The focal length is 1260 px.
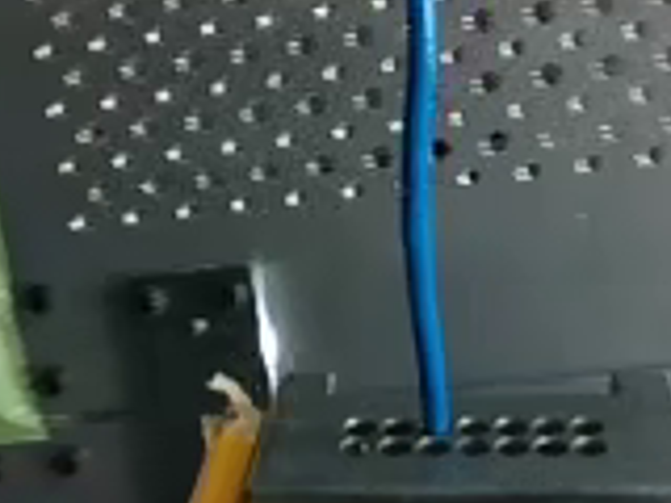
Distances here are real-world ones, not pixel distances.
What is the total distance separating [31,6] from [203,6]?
62 mm

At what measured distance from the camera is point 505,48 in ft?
1.345

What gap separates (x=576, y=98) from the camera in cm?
40.6

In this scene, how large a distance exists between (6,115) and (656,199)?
0.227 m

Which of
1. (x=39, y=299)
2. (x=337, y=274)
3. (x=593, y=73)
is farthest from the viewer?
(x=39, y=299)

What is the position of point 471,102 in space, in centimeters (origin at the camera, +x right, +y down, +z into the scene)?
(4.5, -4.9, 41.2)

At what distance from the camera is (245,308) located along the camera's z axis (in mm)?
438

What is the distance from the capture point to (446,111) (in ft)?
1.361

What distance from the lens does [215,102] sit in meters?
0.435

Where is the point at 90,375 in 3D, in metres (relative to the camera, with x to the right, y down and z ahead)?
(-0.087, 0.044, 0.461)

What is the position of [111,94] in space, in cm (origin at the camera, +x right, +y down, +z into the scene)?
(-7.7, -5.4, 44.5)

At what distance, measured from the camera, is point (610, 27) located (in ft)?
1.305

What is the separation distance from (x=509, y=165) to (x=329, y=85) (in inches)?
2.60

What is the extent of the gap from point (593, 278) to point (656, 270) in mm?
21

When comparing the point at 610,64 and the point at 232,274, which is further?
the point at 232,274

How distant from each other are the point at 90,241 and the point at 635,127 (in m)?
0.193

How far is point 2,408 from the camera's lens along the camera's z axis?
470 millimetres

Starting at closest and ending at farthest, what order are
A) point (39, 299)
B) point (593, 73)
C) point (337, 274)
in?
point (593, 73)
point (337, 274)
point (39, 299)

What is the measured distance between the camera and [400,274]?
42.7 cm

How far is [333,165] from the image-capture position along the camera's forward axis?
0.428 meters

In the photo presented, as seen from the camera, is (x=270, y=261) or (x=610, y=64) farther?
(x=270, y=261)

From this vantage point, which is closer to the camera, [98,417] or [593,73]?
[593,73]

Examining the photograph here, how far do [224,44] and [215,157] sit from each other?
1.50 inches
